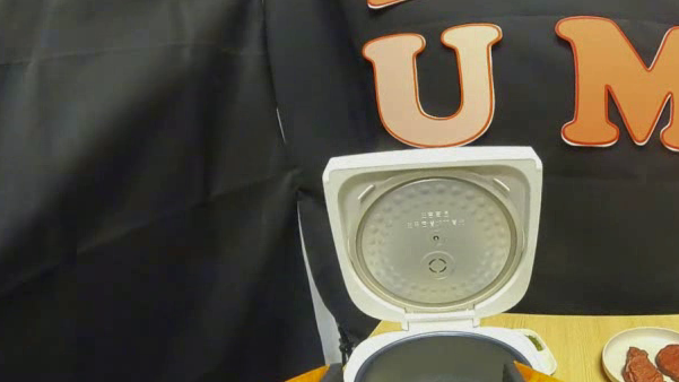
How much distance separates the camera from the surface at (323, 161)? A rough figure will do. Somewhere near 102 cm.
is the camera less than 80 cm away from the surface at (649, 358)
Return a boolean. True
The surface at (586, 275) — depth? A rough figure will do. 63 cm, roughly.
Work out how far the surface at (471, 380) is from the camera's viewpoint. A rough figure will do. Maybe 42 cm.
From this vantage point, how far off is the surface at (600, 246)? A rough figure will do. Close to 61 cm.
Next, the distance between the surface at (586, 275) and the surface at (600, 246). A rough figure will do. ~8 cm
